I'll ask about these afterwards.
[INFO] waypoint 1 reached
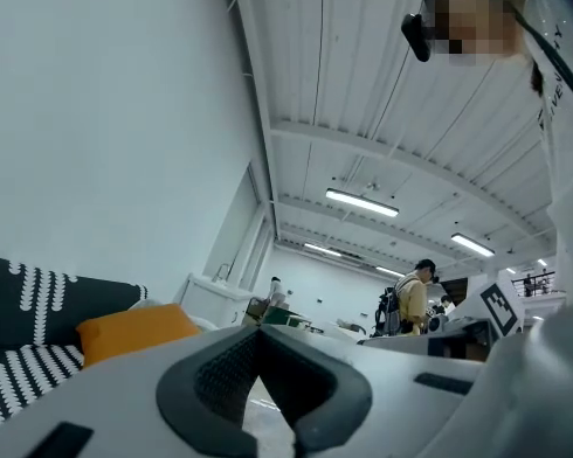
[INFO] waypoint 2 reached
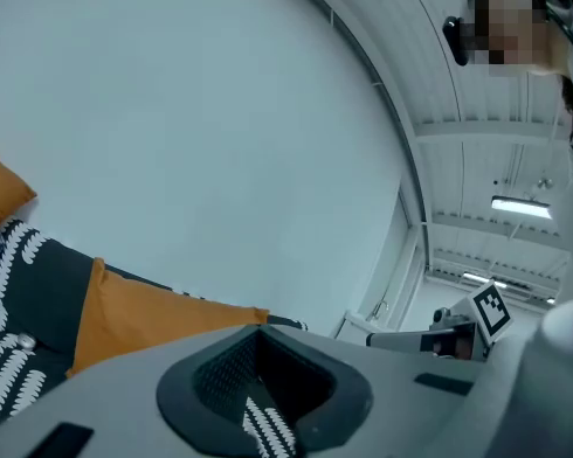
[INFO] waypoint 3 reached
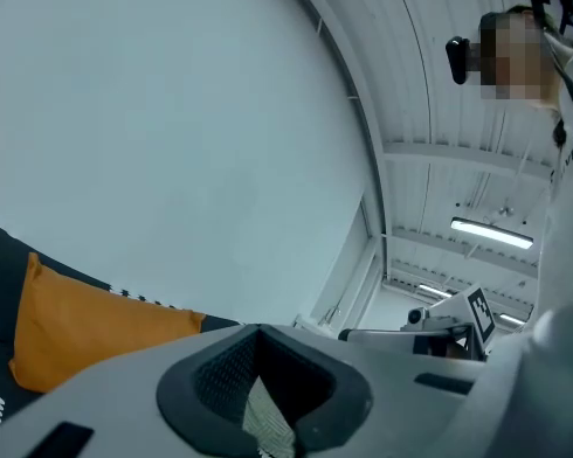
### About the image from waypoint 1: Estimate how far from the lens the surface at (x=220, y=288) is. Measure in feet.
4.6 ft

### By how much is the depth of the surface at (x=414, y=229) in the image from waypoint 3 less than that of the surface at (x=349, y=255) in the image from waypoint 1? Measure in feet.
6.5 ft

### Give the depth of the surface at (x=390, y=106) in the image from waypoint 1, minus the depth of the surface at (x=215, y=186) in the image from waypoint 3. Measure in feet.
2.7 ft

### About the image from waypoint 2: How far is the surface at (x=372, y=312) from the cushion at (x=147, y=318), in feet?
6.4 ft

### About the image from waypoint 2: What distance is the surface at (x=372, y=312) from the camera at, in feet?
5.5 ft

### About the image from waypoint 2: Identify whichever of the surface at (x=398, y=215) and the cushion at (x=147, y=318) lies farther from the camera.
the surface at (x=398, y=215)

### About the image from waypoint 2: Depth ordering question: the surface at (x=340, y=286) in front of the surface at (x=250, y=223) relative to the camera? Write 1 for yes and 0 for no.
0

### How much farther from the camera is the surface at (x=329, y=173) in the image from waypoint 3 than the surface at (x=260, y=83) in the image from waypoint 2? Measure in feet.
2.3 ft

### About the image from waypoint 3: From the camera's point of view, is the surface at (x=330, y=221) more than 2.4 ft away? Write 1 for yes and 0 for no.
1

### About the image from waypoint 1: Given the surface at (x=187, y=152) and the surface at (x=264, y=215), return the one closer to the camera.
the surface at (x=187, y=152)

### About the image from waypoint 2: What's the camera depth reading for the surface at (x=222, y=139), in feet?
1.9 ft

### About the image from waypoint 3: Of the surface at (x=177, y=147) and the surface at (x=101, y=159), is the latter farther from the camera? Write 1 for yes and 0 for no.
0

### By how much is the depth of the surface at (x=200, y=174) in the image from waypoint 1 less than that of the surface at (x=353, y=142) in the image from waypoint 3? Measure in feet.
1.3 ft

